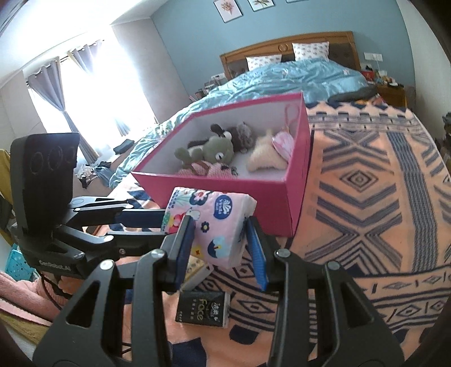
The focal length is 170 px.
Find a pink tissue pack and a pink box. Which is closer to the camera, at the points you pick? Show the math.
Pink tissue pack: pixel (220, 214), depth ≈ 11.6 cm
Pink box: pixel (278, 191), depth ≈ 15.4 cm
Compare the depths: 11.6 < 15.4
Closer to the camera: pink tissue pack
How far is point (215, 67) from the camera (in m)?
2.208
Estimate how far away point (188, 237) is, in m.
0.096
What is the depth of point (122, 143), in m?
2.177
